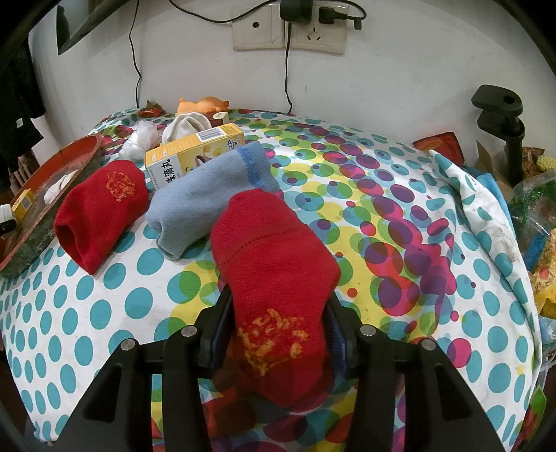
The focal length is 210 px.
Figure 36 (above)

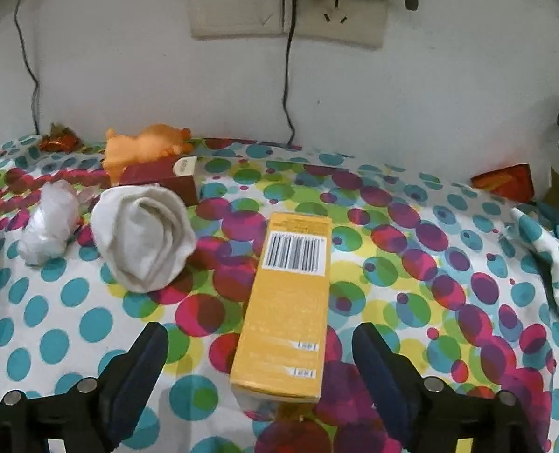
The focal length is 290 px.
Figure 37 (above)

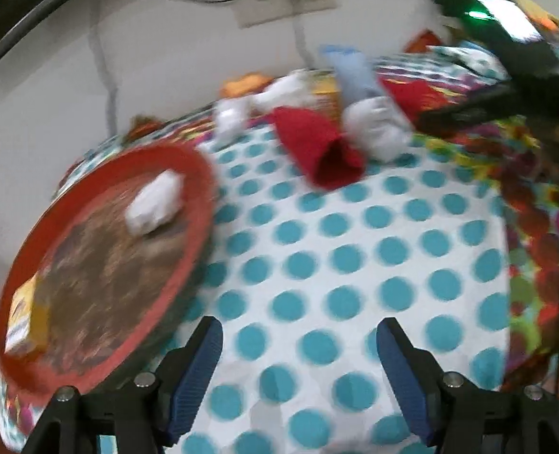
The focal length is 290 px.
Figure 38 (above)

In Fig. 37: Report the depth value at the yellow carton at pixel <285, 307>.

As far as I can tell, the yellow carton at pixel <285, 307> is 101 millimetres from the camera.

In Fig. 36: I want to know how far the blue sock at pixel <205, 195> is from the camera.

Along the camera's viewing axis, the blue sock at pixel <205, 195> is 126 millimetres out.

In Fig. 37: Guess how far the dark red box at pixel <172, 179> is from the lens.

The distance from the camera to the dark red box at pixel <172, 179> is 199 millimetres.

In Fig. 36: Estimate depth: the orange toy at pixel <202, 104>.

The camera is separated from the orange toy at pixel <202, 104> by 258 millimetres.

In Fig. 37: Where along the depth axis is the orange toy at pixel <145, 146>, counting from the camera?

The orange toy at pixel <145, 146> lies at roughly 217 millimetres from the camera.

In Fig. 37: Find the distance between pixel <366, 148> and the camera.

Looking through the camera, pixel <366, 148> is about 274 millimetres away.

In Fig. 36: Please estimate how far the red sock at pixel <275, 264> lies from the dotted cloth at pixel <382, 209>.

The straight-line distance between the red sock at pixel <275, 264> and the dotted cloth at pixel <382, 209> is 132 millimetres.

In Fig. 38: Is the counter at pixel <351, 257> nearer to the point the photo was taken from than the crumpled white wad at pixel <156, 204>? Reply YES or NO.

YES

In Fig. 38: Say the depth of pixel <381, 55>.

The photo places pixel <381, 55> at a depth of 481 millimetres.

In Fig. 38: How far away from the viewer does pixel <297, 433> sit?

Pixel <297, 433> lies at roughly 130 millimetres from the camera.

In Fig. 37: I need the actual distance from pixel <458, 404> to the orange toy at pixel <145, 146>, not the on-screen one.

The estimated distance from the orange toy at pixel <145, 146> to pixel <458, 404> is 257 millimetres.

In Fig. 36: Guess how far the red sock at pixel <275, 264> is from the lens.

The range from the camera to the red sock at pixel <275, 264> is 92 millimetres.

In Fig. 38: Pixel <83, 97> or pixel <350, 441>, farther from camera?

Of pixel <83, 97> and pixel <350, 441>, the one sitting further away is pixel <83, 97>.

